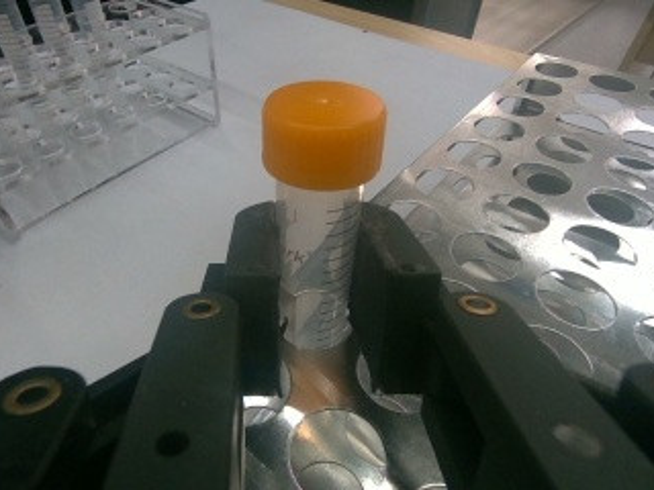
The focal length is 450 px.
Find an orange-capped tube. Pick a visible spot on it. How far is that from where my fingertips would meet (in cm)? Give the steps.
Where the fingertips would meet: at (316, 270), depth ~ 11.2 cm
Orange-capped tube: at (325, 117), depth ~ 6.5 cm
Ahead = object depth - fingertip depth = 6.5 - 11.2 = -4.7 cm
Right of the fingertips ~ -0.2 cm
Down from the fingertips ~ -2.5 cm
Total distance = sqrt(ahead**2 + right**2 + down**2) = sqrt((-4.7)**2 + (-0.2)**2 + (-2.5)**2) = 5.3 cm
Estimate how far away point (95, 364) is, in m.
0.182
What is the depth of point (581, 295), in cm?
11.3
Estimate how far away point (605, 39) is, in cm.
226.0
